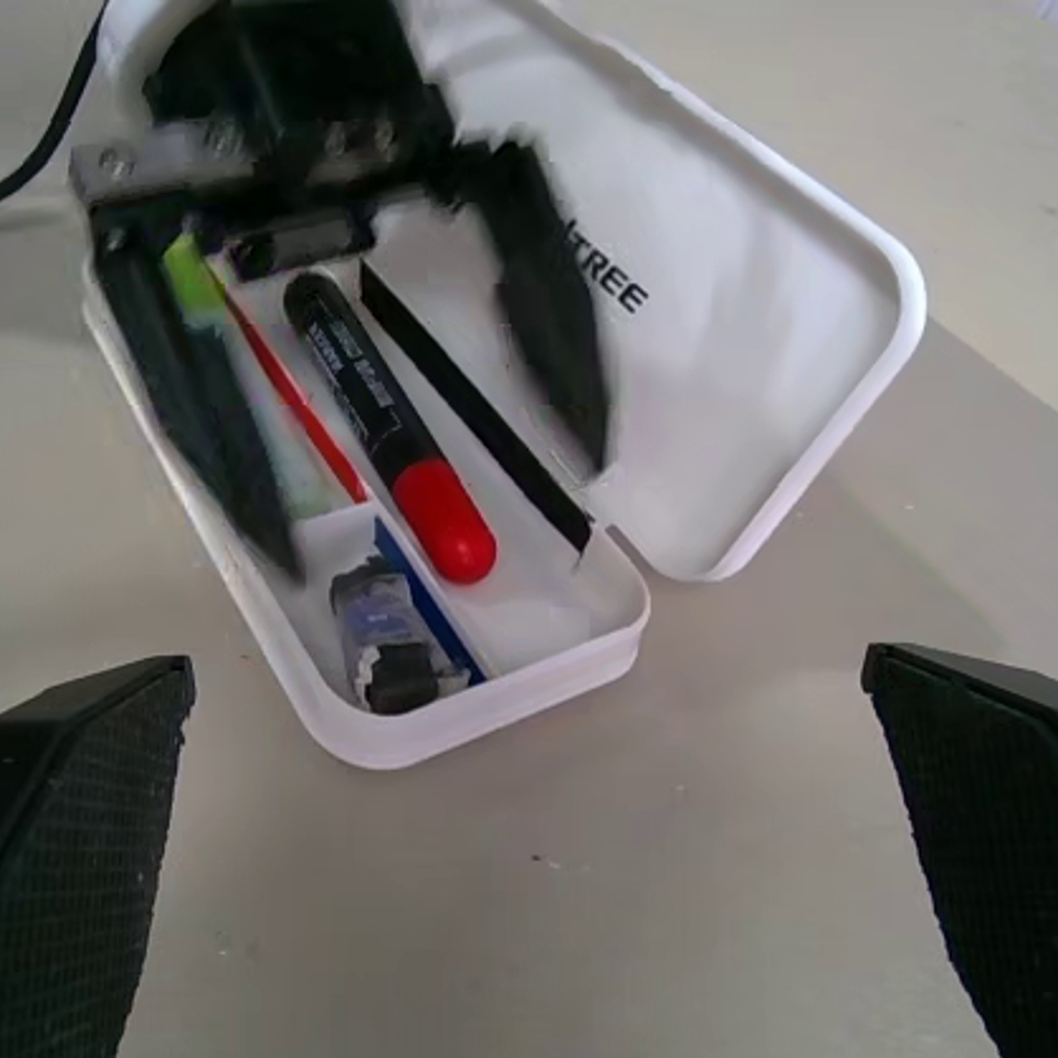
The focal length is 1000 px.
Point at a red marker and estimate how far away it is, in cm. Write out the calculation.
Position in the image: (396, 434)
Opposite edges: (362, 445), (417, 413)
Span in pixels = √((417 - 362)² + (445 - 413)²) = 64 px
Actual span ≈ 1.8 cm
Depth = focal length × actual span / span in pixels = 1000 × 1.8 / 64 = 28.1 cm
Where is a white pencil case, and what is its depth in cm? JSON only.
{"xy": [745, 304], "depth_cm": 23.5}
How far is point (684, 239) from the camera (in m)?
0.245
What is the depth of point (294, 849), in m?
0.209
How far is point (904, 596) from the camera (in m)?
0.280
